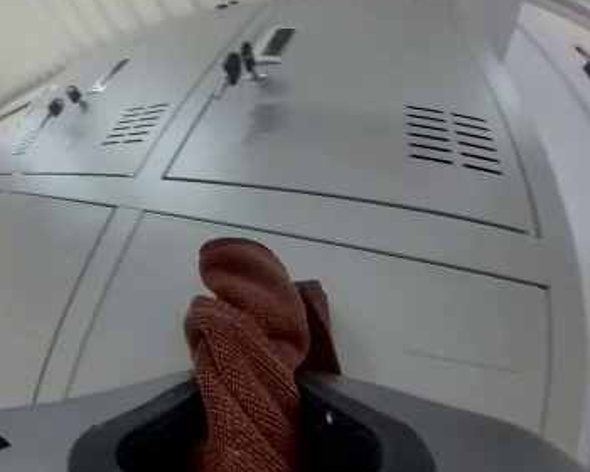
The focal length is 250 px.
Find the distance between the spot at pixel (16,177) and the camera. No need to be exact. Looks like 0.23 meters.
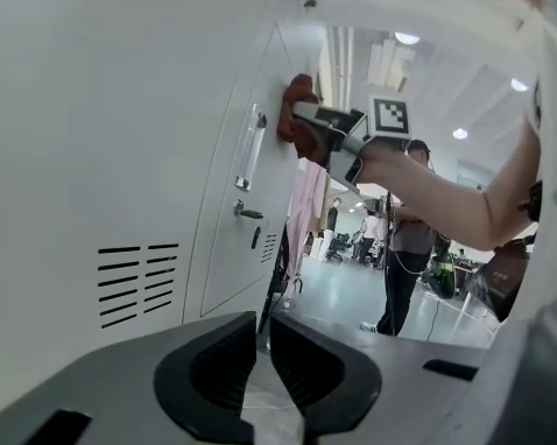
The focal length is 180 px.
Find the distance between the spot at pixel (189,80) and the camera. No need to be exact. Looks like 0.10 meters.
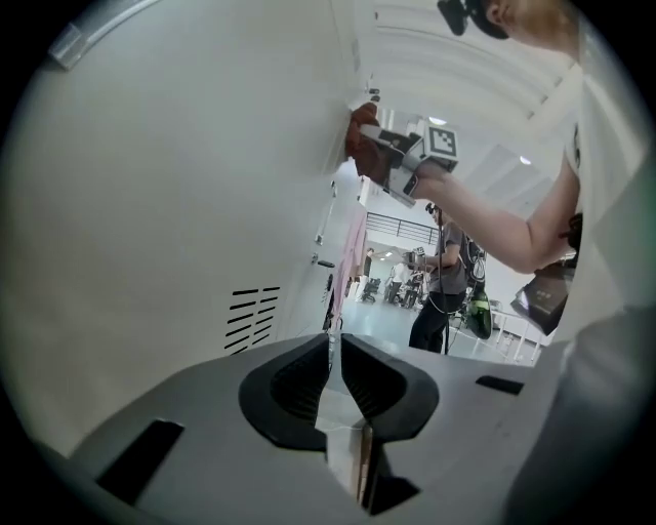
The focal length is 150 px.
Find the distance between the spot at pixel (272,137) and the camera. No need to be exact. Looks like 0.09 meters.
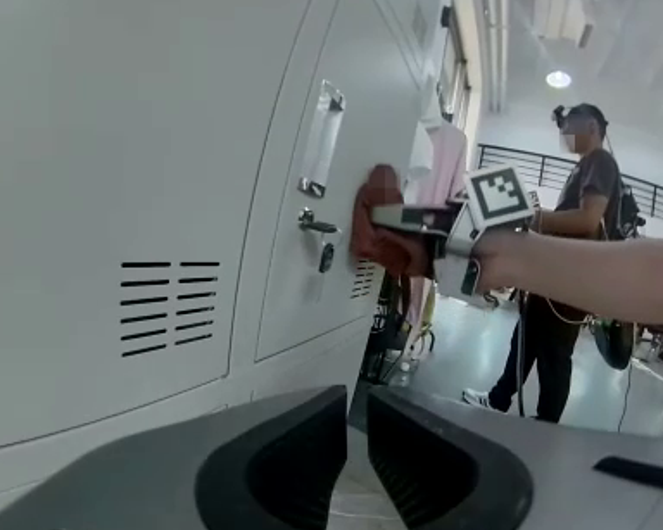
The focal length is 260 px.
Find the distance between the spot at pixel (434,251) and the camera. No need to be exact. Looks like 0.30 meters.
